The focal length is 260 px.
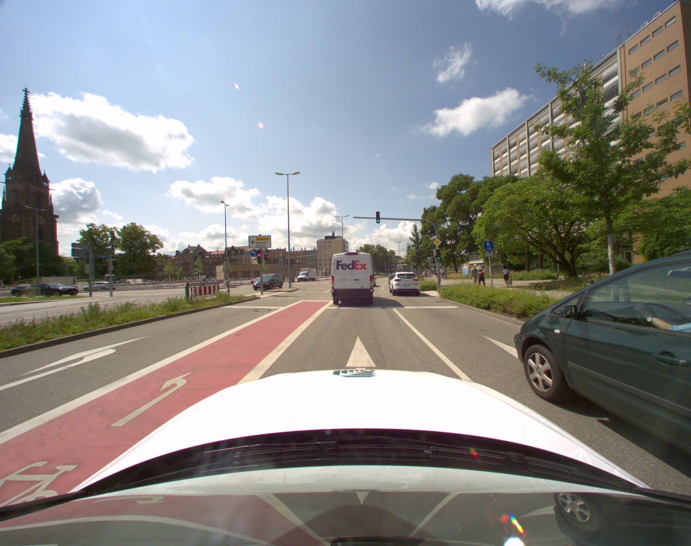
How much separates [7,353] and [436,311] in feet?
35.9

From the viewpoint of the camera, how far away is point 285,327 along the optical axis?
7.40m

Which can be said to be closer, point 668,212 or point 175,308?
point 175,308

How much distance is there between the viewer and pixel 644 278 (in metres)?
2.12

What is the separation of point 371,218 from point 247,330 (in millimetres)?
13883

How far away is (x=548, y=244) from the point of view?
18.7m

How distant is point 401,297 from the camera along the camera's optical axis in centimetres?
1647

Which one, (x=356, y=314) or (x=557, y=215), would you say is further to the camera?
(x=356, y=314)

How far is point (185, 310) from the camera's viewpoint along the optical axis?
1008 cm

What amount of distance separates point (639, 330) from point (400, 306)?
9.70m

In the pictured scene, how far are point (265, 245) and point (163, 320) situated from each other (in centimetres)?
1181

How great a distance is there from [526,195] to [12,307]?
24717 mm

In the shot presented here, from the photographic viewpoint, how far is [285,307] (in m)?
12.1

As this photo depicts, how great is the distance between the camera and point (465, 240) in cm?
4691

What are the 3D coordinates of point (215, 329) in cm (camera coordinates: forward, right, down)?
(721, -377, 160)

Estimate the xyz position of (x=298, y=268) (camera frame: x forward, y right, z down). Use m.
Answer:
(71.90, -14.52, -0.86)

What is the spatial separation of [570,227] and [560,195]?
14356 mm

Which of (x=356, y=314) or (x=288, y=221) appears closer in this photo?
(x=356, y=314)

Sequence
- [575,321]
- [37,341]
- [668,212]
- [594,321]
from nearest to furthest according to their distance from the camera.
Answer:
[594,321] → [575,321] → [37,341] → [668,212]

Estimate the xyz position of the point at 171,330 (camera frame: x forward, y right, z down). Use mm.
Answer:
(7081, -4908, 1591)

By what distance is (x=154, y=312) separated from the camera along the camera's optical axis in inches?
372

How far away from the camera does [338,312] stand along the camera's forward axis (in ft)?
33.6

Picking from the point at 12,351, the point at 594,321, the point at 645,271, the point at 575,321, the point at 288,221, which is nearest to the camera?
the point at 645,271
